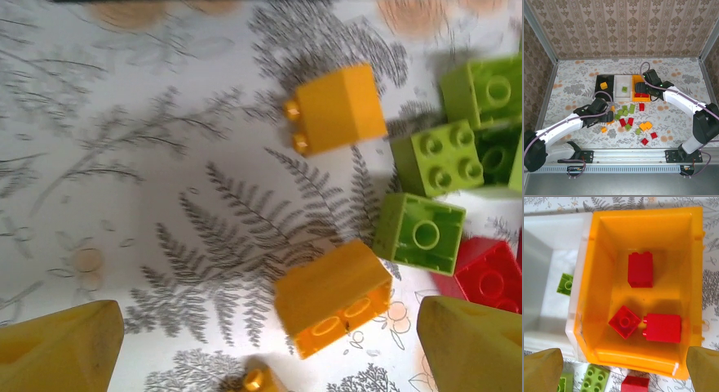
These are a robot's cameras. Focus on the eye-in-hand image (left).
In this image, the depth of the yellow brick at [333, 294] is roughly 13 cm.
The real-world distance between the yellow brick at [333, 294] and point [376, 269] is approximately 2 cm.
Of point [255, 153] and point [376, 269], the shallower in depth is point [376, 269].
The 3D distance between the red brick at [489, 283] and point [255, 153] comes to 13 cm.
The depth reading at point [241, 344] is 16 cm.
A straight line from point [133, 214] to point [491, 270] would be 17 cm long.
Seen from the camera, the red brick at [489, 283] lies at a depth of 15 cm.
